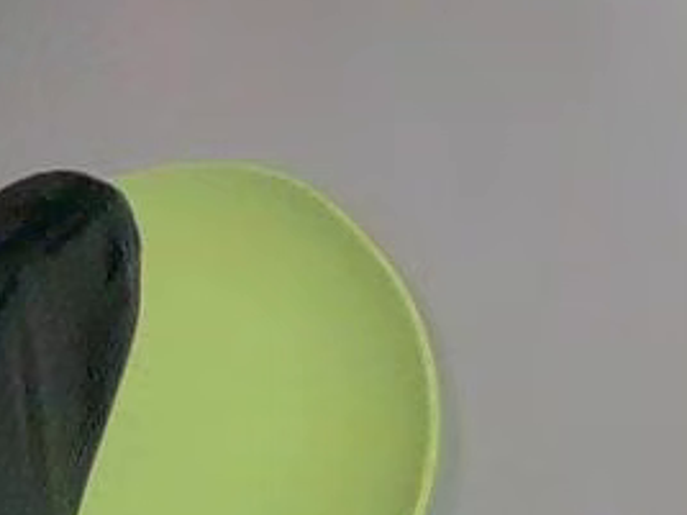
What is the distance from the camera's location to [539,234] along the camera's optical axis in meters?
0.334

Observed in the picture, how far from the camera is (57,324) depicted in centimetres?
8.5

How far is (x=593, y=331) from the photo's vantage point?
29.0 cm

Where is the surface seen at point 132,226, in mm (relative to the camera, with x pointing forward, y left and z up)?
(104, 21, 3)

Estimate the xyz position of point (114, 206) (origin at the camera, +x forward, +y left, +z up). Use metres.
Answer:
(0.098, 0.021, 0.005)

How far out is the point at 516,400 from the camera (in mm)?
273

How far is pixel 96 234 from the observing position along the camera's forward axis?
0.307 feet

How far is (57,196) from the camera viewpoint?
92 millimetres

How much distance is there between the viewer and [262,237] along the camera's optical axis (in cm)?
33.4

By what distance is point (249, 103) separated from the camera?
44.0 cm

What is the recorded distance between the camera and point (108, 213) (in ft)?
0.317

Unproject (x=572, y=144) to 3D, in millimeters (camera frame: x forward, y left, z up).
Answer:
(380, -85, 42)
